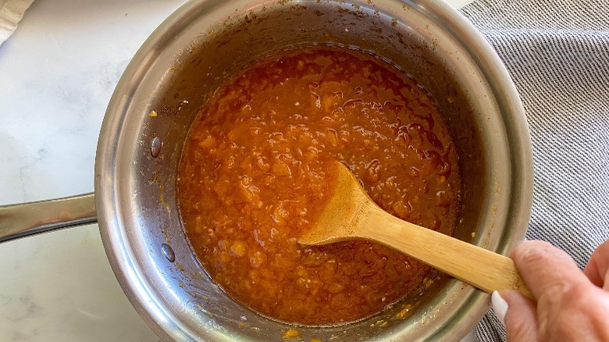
If I'm looking through this camera, how far away is the wooden spoon at (408, 239)? Measure in inches.
Answer: Roughly 15.8 inches from the viewpoint.
